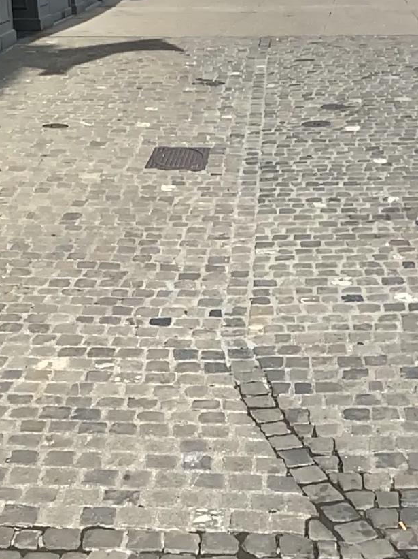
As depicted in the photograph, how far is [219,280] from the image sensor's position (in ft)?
15.5

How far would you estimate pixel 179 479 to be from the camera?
3.15m

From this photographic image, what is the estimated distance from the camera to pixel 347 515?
2.96m

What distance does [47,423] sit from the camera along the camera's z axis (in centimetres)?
347

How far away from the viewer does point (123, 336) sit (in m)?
4.16

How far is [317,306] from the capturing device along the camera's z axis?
4.44 meters

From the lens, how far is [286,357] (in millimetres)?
3968

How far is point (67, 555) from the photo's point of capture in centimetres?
276
